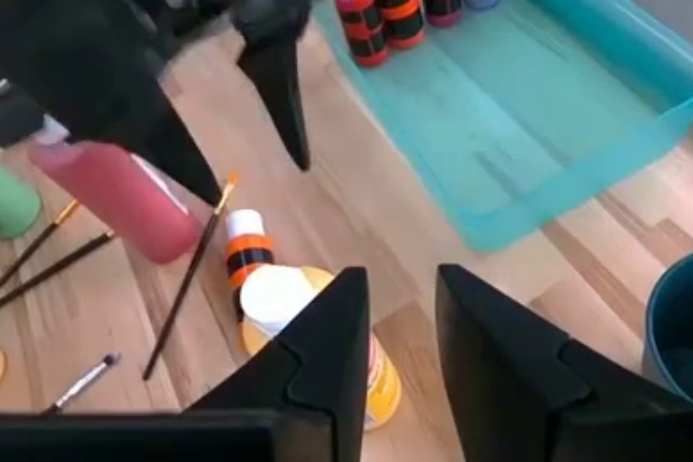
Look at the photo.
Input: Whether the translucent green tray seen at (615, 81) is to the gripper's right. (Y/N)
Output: Y
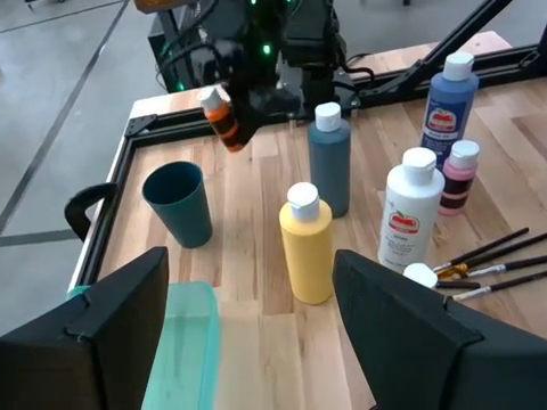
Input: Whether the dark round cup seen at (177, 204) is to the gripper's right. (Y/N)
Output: N
